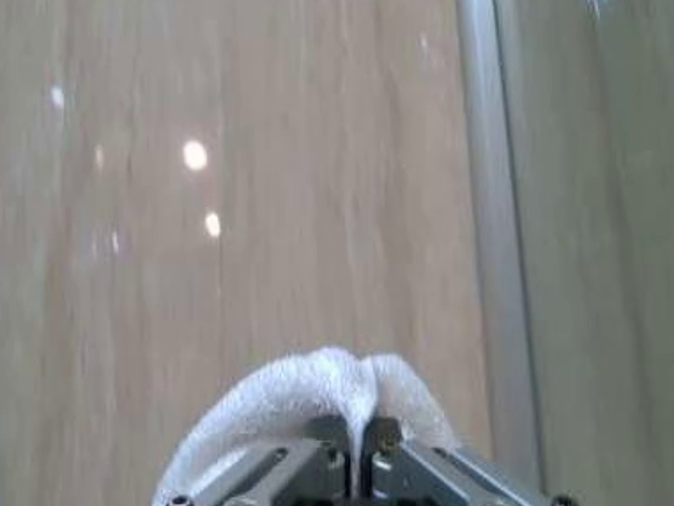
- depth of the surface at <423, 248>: 24.0 inches
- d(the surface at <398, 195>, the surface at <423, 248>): 2.0 inches
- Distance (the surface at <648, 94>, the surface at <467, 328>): 12.8 inches
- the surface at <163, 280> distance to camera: 22.0 inches
